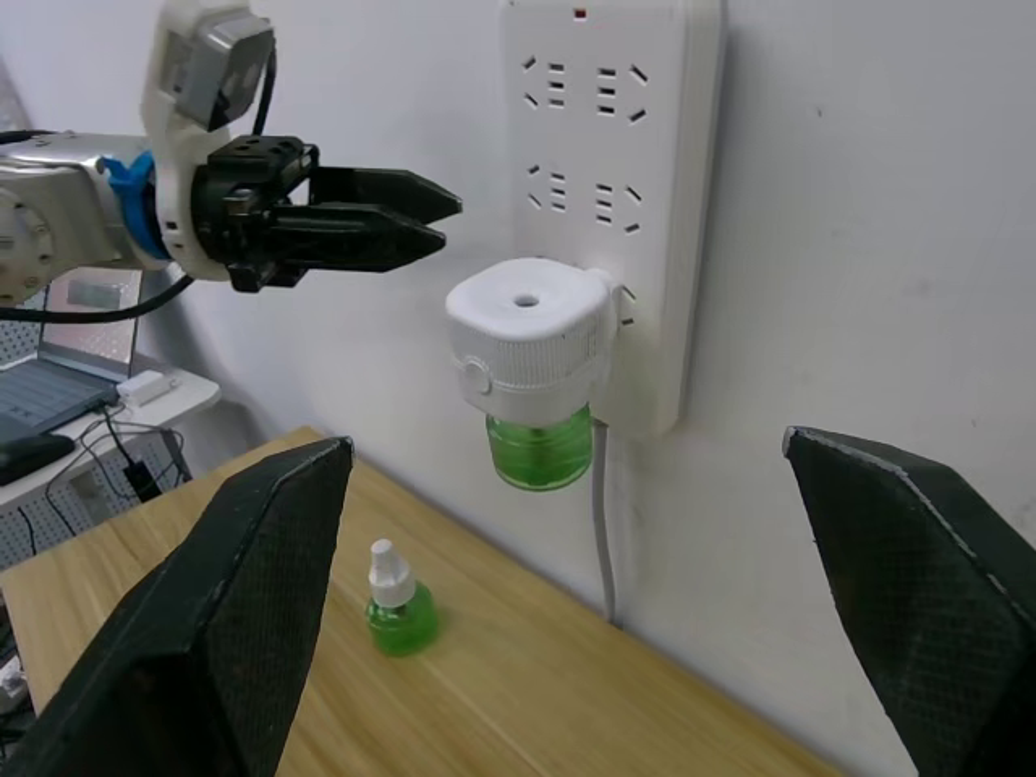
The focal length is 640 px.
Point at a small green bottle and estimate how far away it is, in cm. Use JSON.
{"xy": [400, 607], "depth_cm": 38.2}
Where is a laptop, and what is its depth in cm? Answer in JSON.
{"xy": [84, 360], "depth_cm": 95.1}
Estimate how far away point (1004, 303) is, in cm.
18.8
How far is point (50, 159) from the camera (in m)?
0.269
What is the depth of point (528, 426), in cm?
23.5
